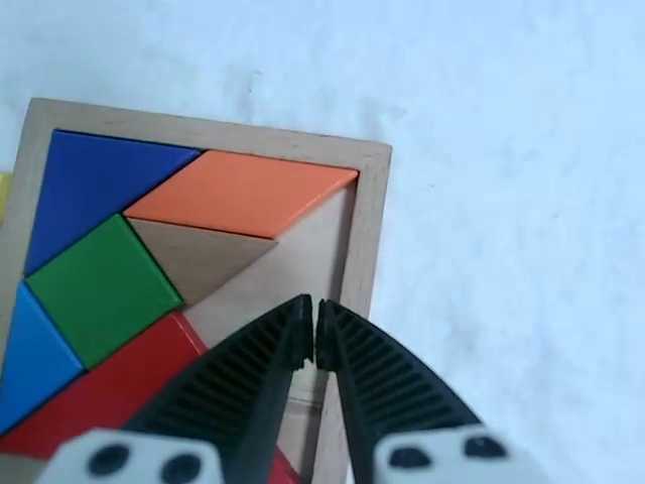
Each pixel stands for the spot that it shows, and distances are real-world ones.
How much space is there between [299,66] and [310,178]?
0.147ft

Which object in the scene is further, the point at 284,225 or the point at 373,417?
the point at 284,225

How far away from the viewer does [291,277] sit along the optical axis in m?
0.154

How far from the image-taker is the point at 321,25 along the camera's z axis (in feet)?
0.552

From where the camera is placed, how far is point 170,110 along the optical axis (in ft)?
0.540

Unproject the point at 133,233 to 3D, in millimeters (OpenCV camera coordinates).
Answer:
(-65, -3, 150)

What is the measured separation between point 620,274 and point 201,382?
5.80 inches

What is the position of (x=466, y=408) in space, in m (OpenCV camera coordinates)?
(0.026, 0.032, 0.087)

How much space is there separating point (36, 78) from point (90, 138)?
0.035 metres

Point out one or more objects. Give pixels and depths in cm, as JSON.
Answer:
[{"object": "green square", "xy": [102, 286], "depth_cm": 14.7}, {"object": "brown triangle", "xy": [203, 257], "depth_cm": 15.0}, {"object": "orange parallelogram", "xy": [242, 186], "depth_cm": 15.3}, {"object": "red triangle", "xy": [112, 394], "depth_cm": 13.6}, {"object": "dark blue triangle", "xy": [102, 182], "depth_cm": 15.3}]

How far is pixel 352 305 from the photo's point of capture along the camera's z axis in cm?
15.4

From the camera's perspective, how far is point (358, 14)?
0.555 feet

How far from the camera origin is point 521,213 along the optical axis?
164 millimetres

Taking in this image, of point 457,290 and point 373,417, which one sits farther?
point 457,290

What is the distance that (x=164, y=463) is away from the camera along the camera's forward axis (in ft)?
0.238

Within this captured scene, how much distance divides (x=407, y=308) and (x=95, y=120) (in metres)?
0.125

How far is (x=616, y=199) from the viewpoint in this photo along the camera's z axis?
16.5 centimetres

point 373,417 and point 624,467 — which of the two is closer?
point 373,417
